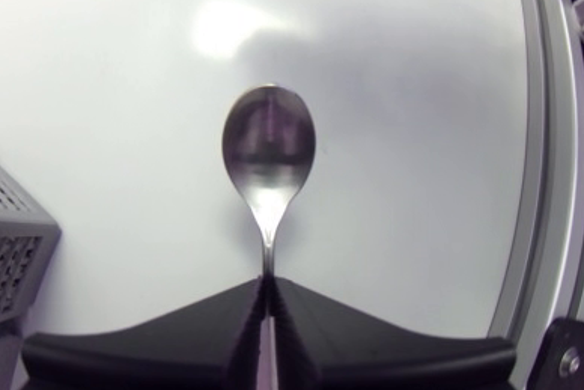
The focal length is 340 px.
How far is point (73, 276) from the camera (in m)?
0.13
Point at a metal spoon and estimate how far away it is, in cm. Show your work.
Position in the image: (268, 131)
Endpoints: (227, 166), (298, 190)
Apparent span = √((298 − 227)² + (190 − 166)²) = 75 px
Physical span ≈ 2.4 cm
Distance from the camera = focal length × physical span / apparent span = 340 × 2.4 / 75 = 10.9 cm
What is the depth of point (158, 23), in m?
0.14
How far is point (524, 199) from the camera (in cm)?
14.3
